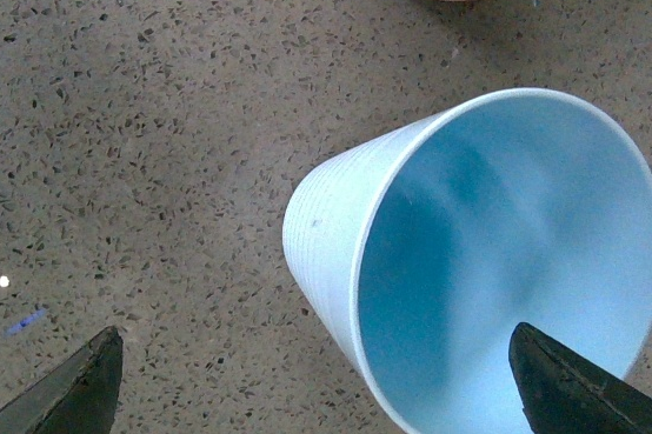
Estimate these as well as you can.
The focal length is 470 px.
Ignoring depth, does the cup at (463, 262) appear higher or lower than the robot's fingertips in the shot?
Higher

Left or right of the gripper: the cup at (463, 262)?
Right

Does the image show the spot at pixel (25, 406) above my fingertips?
No

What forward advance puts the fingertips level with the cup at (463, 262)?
0.052 meters

